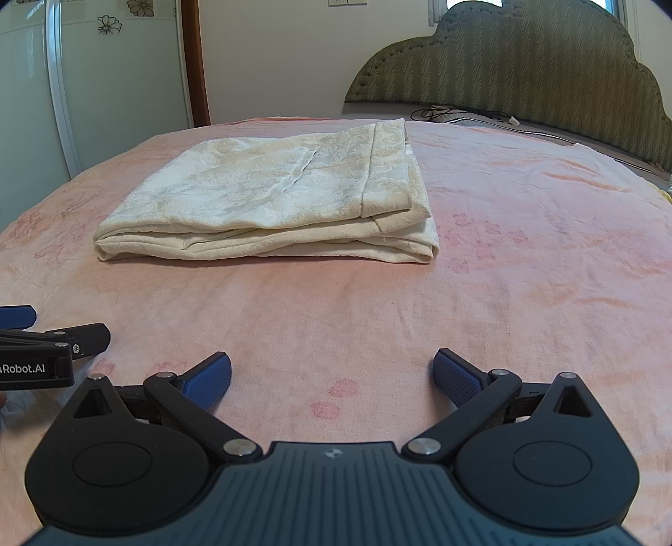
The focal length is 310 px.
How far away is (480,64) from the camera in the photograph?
3.400 ft

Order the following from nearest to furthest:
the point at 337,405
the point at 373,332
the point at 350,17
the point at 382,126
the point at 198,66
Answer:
1. the point at 337,405
2. the point at 373,332
3. the point at 382,126
4. the point at 350,17
5. the point at 198,66

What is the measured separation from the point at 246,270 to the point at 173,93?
1.520 metres

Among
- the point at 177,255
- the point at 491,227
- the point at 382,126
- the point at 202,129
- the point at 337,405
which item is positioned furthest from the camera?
the point at 202,129

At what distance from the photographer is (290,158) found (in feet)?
1.025

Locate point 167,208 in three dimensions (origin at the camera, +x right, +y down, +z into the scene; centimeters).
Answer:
(-13.7, -6.1, 22.3)

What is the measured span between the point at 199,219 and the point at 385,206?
0.129 meters

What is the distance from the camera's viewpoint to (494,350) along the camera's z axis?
0.483ft

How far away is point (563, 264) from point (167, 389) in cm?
26.5

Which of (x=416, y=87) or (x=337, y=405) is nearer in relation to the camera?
(x=337, y=405)

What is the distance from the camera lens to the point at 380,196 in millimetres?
201

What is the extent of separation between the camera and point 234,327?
16.7 centimetres

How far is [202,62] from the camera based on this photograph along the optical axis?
122.6 centimetres

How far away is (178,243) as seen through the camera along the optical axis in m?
0.208

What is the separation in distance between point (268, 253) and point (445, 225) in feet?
0.479

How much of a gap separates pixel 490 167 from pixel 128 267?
17.60 inches

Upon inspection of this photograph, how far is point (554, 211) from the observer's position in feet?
0.915

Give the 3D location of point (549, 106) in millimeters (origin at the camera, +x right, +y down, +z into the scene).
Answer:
(1000, -833, 1052)

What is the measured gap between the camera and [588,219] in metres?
0.267

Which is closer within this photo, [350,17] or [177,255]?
[177,255]

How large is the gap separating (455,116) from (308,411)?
1.224 m

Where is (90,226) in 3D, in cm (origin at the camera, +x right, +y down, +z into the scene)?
(-29.1, -6.7, 28.3)

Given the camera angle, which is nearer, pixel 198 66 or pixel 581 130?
pixel 581 130
